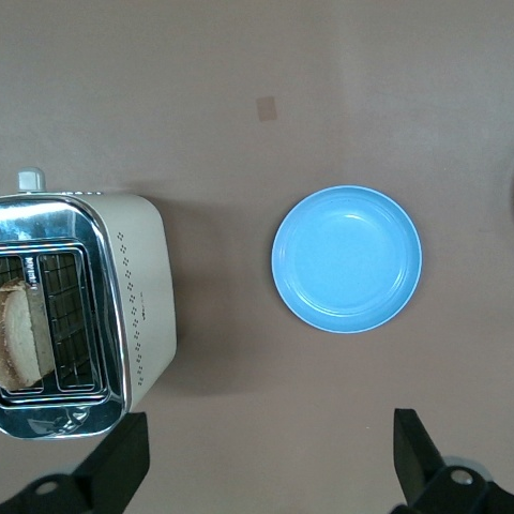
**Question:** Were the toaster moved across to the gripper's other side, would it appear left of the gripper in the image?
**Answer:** No.

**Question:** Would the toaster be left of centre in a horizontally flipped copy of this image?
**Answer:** No.

